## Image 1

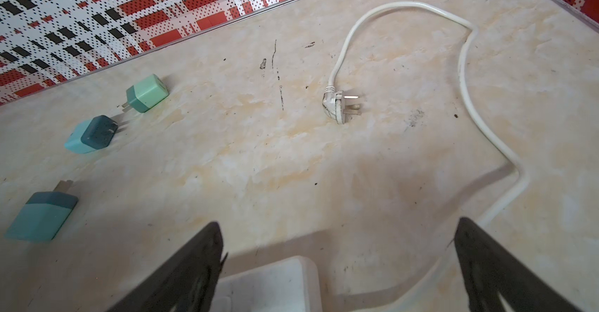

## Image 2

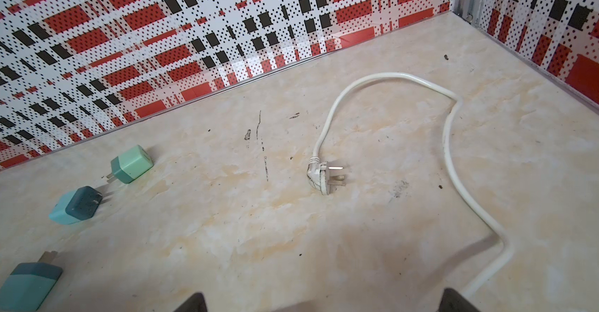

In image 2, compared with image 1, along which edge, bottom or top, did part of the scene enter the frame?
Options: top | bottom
top
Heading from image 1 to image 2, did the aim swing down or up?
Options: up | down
up
